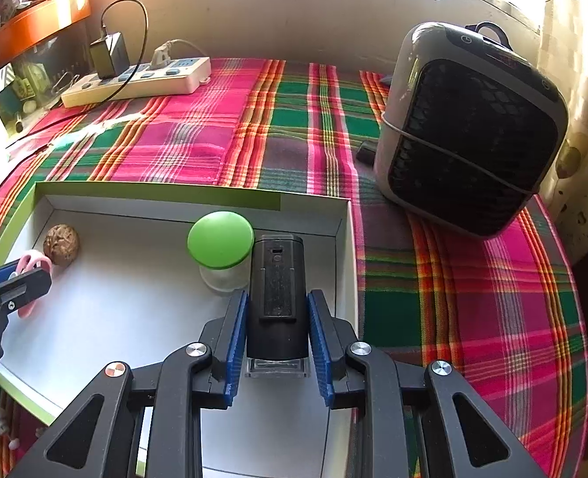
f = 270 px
Prompt: Depth estimate for the black block at (277, 291), please. [centimetres] Round it. Reply in plain English.
Response: 11 centimeters, roughly.

Prompt: How far back from the lens is the brown walnut at (62, 242) (centimetres)? Round it. Reply in plain English.
Response: It's roughly 13 centimeters from the lens.

Prompt: Pixel (77, 259) vs pixel (345, 76): is the first one nearer the camera?
Response: yes

Prompt: Please report how much more distance separates the camera from pixel (356, 223) than from pixel (361, 448). [centimetres] Round it. Reply in plain English.
Response: Pixel (356, 223) sits 13 centimeters further back.

Prompt: How far away does pixel (141, 214) sit from the point where this was shot (centimetres)? Round it. Reply in plain English.
Response: 16 centimeters, roughly.

Prompt: Could you estimate how far pixel (446, 389) is from the camera (centimetres)? Round it. Reply in plain English.
Response: Depth: 6 centimeters.

Prompt: How far off is pixel (198, 329) from the black block at (277, 291) (centimetres)? Round it. Reply in plain English.
Response: They're about 5 centimeters apart.

Prompt: Estimate how far from the lens pixel (198, 329) is. [centimetres] Round it. Reply in plain English.
Response: Estimated at 13 centimeters.

